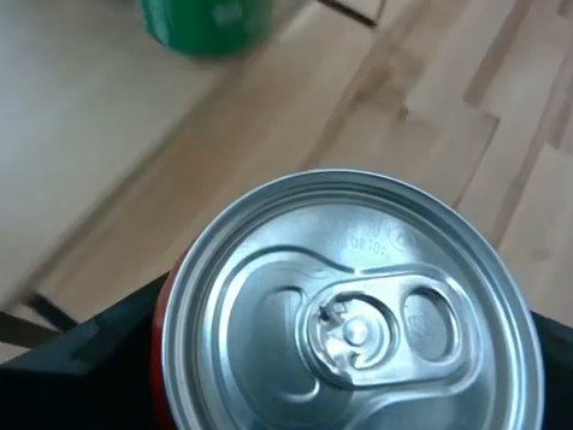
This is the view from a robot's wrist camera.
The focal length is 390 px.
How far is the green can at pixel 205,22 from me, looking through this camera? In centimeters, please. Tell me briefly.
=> Maybe 16.3 centimeters.
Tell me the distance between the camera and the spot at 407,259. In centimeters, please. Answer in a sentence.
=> Its depth is about 7.0 centimeters.
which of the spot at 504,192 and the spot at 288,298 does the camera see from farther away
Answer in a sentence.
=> It would be the spot at 504,192.
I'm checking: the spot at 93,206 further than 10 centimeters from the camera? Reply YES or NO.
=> YES
